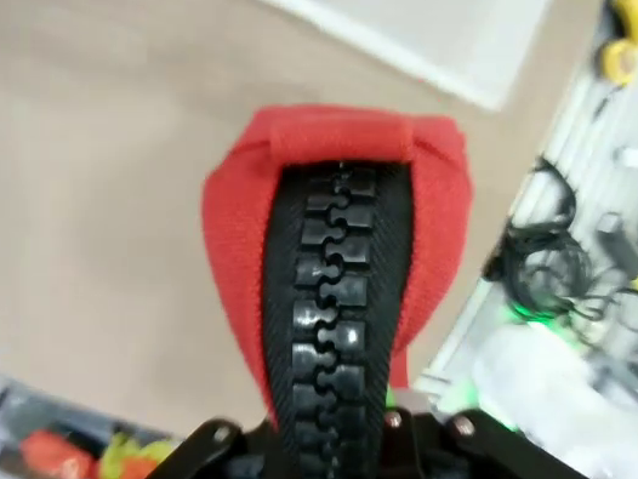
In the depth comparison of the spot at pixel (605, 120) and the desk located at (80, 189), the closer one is the desk located at (80, 189).
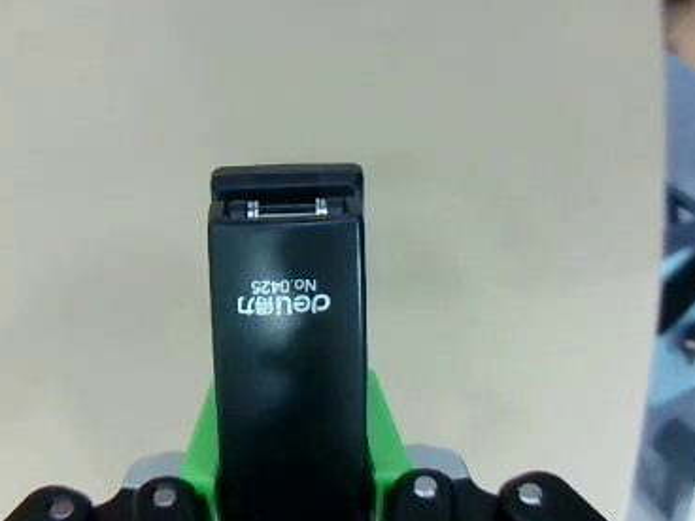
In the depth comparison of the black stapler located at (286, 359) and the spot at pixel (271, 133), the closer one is the black stapler located at (286, 359).
